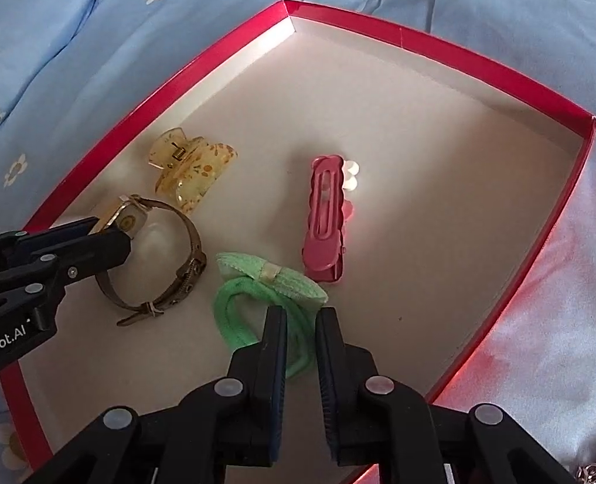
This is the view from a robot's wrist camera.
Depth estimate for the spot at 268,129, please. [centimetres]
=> 19 centimetres.
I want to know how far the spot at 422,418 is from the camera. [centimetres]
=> 7 centimetres.
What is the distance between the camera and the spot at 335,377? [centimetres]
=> 8 centimetres.
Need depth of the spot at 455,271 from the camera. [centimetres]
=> 13 centimetres.
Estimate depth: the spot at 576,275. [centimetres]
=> 11 centimetres.
